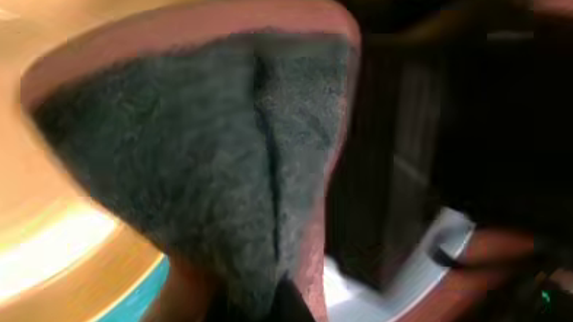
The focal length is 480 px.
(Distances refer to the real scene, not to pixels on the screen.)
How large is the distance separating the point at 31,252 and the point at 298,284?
0.130 metres

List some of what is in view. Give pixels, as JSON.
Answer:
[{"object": "sponge", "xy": [210, 162]}]

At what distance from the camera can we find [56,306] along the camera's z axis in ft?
0.582

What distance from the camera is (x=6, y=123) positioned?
151 mm

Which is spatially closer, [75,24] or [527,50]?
[527,50]

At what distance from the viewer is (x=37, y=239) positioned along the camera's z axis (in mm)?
171

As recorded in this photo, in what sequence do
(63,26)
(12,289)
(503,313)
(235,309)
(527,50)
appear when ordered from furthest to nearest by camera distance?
1. (503,313)
2. (12,289)
3. (63,26)
4. (527,50)
5. (235,309)

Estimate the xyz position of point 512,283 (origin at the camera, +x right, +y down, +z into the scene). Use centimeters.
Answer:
(20.9, 11.3, 45.8)

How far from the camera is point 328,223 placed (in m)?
0.112

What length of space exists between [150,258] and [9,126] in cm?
7.7

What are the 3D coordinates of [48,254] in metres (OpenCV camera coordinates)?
(-0.090, 0.035, 0.175)

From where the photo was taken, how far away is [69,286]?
179mm

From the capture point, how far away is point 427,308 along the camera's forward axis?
0.384 m

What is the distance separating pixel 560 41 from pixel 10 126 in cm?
15.8

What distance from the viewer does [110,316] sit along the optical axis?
8.12 inches

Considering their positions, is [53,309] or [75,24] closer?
[75,24]

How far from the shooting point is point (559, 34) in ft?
0.321
